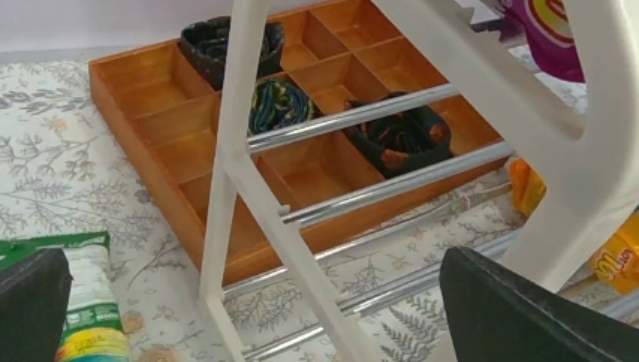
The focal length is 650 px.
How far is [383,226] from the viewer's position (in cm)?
59.3

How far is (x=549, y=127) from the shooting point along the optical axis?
0.162 m

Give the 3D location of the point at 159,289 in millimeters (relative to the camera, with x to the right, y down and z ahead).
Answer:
(-129, 87, 505)

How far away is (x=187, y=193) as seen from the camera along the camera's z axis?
527 mm

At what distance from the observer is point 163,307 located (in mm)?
496

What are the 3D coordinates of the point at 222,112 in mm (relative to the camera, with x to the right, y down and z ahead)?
(-53, -36, 342)

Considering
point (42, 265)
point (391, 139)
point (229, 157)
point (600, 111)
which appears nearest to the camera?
point (42, 265)

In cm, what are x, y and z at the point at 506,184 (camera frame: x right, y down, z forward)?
(18.1, 0.4, 64.5)

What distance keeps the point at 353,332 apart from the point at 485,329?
18.3 centimetres

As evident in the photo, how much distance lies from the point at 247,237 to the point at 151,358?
0.403 ft

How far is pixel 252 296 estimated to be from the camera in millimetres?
521

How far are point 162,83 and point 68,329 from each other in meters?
0.294

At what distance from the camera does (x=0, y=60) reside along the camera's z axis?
2.102 ft

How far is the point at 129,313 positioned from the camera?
1.597 feet

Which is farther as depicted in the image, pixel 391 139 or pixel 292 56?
pixel 292 56

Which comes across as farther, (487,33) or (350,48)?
(350,48)

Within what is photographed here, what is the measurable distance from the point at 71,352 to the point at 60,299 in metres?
0.323

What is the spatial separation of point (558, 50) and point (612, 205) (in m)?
0.044

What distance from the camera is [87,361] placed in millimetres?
423

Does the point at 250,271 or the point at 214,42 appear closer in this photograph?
the point at 250,271

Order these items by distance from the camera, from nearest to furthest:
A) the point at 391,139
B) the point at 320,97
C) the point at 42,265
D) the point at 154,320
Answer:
the point at 42,265
the point at 154,320
the point at 391,139
the point at 320,97

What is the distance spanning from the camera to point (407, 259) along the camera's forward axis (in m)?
0.579

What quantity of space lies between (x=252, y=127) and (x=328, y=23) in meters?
0.232
